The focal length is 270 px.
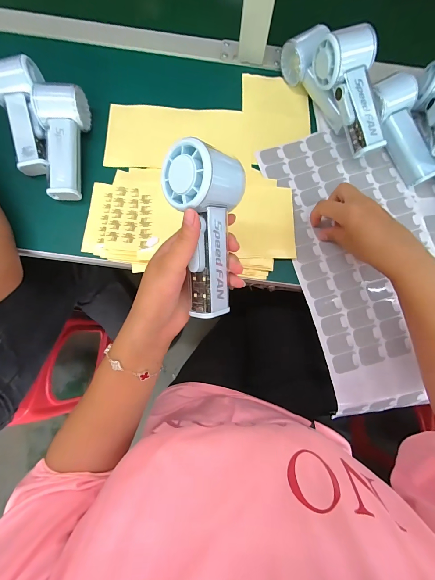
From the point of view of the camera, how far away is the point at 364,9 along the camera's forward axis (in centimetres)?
108.5

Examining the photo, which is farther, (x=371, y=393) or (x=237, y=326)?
(x=237, y=326)

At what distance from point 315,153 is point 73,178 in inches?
13.74

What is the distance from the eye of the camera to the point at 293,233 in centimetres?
37.7

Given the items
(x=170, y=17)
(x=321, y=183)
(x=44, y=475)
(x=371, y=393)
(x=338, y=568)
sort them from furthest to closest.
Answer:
1. (x=170, y=17)
2. (x=321, y=183)
3. (x=371, y=393)
4. (x=44, y=475)
5. (x=338, y=568)

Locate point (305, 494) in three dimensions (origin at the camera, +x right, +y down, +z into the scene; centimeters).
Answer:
(6.9, 15.9, 20.9)

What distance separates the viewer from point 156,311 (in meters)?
0.232

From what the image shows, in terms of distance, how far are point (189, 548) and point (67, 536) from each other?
0.109m

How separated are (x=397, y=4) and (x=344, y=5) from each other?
0.651 ft

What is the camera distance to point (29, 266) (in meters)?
0.509

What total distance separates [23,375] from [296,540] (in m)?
0.560

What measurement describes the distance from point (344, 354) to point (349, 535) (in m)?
0.213

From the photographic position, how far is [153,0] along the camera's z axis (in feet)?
3.769

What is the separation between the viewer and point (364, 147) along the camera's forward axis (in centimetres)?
35.7

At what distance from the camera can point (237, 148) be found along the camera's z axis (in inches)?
15.97

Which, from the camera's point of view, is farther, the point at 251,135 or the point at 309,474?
the point at 251,135

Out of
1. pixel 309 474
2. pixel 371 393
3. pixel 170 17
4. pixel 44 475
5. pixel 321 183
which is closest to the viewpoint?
pixel 309 474

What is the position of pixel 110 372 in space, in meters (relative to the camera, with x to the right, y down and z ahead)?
(-0.102, 0.078, 0.254)

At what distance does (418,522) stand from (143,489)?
20.8 cm

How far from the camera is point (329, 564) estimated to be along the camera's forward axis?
0.558 ft

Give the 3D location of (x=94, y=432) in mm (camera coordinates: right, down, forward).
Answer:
(-129, 151, 283)

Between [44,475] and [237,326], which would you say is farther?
[237,326]

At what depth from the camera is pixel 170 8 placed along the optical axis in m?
1.178
